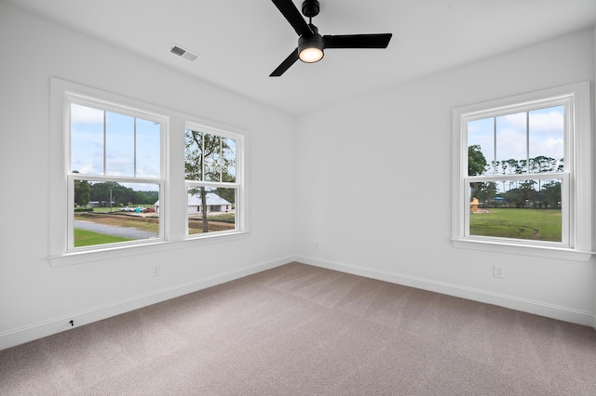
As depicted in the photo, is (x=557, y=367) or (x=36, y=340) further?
(x=36, y=340)

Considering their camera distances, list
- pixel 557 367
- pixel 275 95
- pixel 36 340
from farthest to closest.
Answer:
pixel 275 95
pixel 36 340
pixel 557 367

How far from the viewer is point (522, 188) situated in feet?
9.32

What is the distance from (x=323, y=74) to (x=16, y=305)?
12.3 feet

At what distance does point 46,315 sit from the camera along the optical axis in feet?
7.36

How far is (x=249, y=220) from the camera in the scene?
13.2ft

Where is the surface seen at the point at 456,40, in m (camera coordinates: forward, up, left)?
(2.57, 1.57, -1.58)

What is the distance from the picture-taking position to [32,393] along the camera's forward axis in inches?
62.7

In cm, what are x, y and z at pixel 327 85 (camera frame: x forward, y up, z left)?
(354, 155, -40)

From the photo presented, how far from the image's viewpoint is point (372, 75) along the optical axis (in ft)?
10.8

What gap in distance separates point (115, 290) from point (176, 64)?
2553 millimetres

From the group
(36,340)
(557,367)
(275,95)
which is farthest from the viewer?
(275,95)

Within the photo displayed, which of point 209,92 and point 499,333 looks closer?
point 499,333

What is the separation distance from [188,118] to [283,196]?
2.01m

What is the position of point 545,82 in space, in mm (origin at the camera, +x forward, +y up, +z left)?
(2619, 1172, -2499)

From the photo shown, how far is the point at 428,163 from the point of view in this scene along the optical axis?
3.33 m

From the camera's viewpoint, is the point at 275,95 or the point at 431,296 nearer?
the point at 431,296

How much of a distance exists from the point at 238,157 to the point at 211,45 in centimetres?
165

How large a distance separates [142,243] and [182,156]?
111 cm

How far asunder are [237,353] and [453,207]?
282 cm

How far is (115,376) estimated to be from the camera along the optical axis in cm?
175

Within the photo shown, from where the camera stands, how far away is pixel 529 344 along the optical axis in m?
2.11

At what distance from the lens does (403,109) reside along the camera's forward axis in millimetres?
3529
